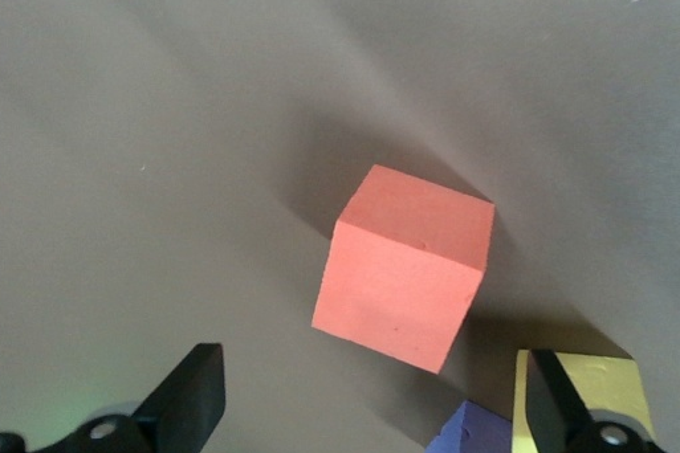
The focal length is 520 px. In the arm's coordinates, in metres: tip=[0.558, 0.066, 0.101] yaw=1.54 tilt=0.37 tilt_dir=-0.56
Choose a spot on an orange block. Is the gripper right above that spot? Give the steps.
Orange block: pixel (406, 266)
Going straight down, the gripper lands at: (406, 283)
Offset right in the image ≈ 0.000 m
Offset up in the image ≈ 0.008 m
Image right, in the arm's axes = (cos(yaw), sin(yaw)) = (cos(1.54), sin(1.54)) = (0.031, 1.000)
Image up, in the arm's axes = (-sin(yaw), cos(yaw)) = (-1.000, 0.031)
Move = offset right × image right + offset up × image up = 0.000 × (0.031, 1.000) + 0.008 × (-1.000, 0.031) = (-0.008, 0.000) m
Goal = tip + move = (0.558, 0.066) + (-0.008, 0.000) = (0.550, 0.066) m
Length of the move = √((-0.008)² + 0.000²) = 0.008 m
Lined up (within 0.02 m)? 0.008 < 0.02, so yes
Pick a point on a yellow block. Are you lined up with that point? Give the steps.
Yellow block: pixel (609, 383)
Going straight down, the gripper lands at: (406, 283)
Offset right in the image ≈ 0.095 m
Offset up in the image ≈ -0.078 m
Image right, in the arm's axes = (cos(yaw), sin(yaw)) = (cos(1.54), sin(1.54)) = (0.031, 1.000)
Image up, in the arm's axes = (-sin(yaw), cos(yaw)) = (-1.000, 0.031)
Move = offset right × image right + offset up × image up = 0.095 × (0.031, 1.000) + (-0.078) × (-1.000, 0.031) = (0.081, 0.093) m
Goal = tip + move = (0.558, 0.066) + (0.081, 0.093) = (0.639, 0.159) m
Length of the move = √(0.081² + 0.093²) = 0.123 m
Lined up (within 0.02 m)? 0.123 ≥ 0.02, so no
